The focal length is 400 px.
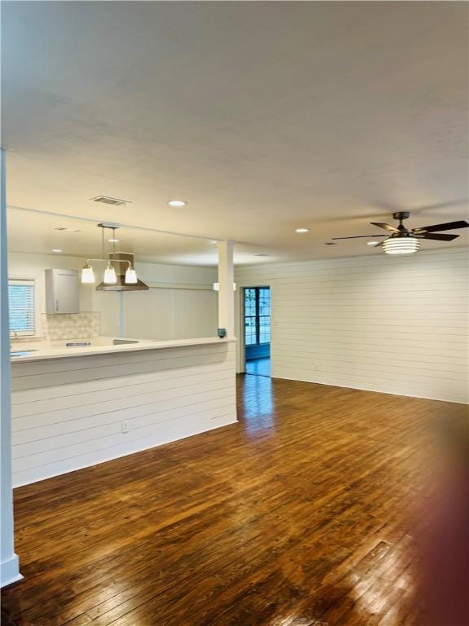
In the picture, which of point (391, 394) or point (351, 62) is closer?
point (351, 62)

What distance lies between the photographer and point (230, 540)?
2754mm

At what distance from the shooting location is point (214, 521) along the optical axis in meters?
3.02

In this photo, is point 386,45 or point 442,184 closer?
point 386,45

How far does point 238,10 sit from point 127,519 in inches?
126

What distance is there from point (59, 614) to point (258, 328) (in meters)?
10.4

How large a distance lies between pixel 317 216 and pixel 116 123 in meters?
2.63

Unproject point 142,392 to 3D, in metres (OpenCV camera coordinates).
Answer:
(-1.05, 0.91, 4.58)

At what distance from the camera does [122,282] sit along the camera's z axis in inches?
245

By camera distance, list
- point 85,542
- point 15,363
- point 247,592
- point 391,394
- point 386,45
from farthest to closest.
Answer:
point 391,394, point 15,363, point 85,542, point 247,592, point 386,45

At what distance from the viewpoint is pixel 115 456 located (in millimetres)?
4312

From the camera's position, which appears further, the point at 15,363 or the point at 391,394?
the point at 391,394

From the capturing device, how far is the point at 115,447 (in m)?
4.32

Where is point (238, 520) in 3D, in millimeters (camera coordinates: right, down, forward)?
(28, 1558, 3021)

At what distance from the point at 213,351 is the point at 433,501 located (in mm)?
3010

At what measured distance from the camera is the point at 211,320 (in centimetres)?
1006

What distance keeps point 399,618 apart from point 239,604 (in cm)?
81

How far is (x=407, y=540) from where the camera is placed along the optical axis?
2734 millimetres

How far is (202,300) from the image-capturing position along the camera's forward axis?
32.3 feet

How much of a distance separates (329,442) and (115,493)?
2.52 metres

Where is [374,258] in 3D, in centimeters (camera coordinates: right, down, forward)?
(265, -103, 762)

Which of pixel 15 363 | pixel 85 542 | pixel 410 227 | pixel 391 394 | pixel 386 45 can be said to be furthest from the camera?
pixel 391 394

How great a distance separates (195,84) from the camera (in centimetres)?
169
